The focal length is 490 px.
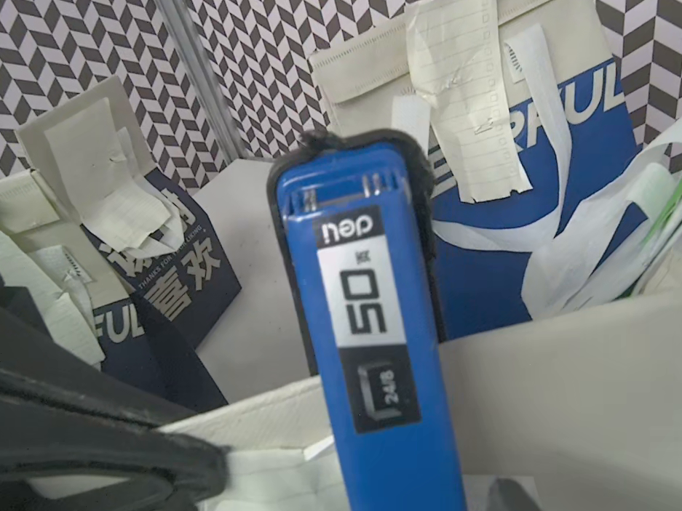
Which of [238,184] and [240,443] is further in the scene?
[238,184]

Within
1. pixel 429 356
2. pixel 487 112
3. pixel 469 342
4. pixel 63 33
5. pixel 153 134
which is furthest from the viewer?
pixel 153 134

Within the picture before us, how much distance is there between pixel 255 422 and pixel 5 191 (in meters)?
0.211

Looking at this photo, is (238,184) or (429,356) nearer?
(429,356)

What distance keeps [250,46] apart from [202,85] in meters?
0.131

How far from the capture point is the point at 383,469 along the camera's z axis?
0.310ft

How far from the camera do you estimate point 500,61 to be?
0.330 metres

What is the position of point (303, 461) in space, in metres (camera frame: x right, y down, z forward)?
(-0.010, 0.048, 0.125)

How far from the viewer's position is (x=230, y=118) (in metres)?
0.825

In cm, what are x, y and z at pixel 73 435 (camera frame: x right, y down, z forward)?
(-6.5, 4.0, 11.5)

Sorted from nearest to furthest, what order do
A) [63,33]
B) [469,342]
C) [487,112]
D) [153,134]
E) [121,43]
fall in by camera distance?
1. [469,342]
2. [487,112]
3. [63,33]
4. [121,43]
5. [153,134]

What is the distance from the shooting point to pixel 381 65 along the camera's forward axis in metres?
0.310

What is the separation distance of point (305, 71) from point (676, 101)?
0.428 meters

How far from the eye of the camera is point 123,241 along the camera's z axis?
0.438 metres

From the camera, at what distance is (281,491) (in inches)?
5.02

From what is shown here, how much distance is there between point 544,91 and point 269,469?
11.38 inches

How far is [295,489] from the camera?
12.7cm

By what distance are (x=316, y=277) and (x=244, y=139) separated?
799mm

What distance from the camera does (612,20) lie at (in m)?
0.452

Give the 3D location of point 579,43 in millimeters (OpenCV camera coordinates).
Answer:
(157, -132, 330)

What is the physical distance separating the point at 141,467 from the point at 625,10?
0.507 meters

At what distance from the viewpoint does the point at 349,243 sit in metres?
0.086

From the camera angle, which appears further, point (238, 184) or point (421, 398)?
point (238, 184)
